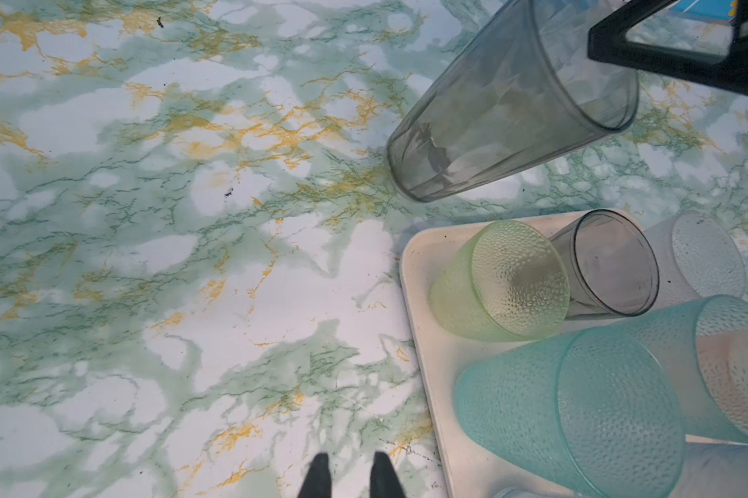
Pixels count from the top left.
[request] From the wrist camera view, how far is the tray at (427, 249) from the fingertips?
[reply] Roughly 0.235 m
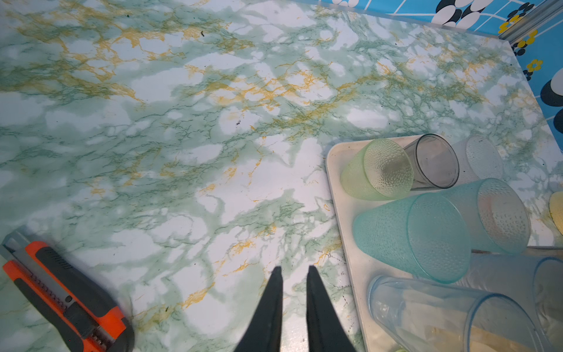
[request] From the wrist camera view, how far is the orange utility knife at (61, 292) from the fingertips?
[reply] Roughly 0.251 m
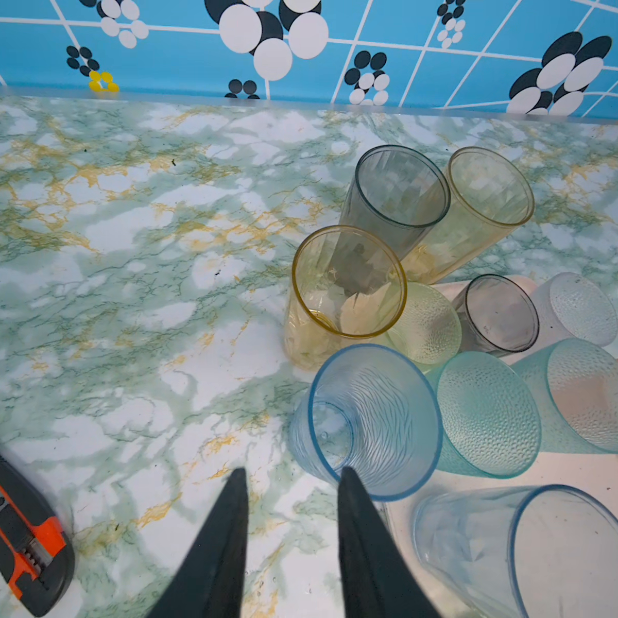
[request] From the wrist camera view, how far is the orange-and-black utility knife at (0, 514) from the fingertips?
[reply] Roughly 0.288 m
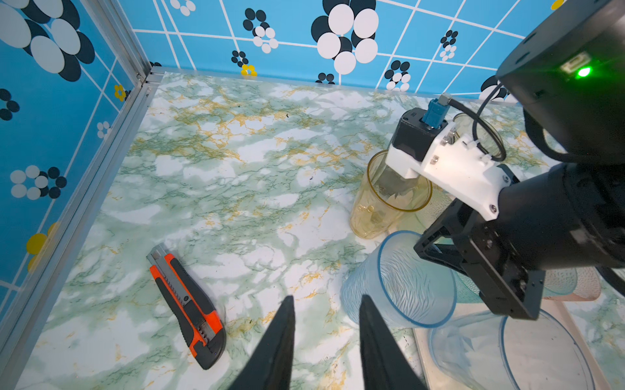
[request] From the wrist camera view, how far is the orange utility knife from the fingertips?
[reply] Roughly 0.268 m
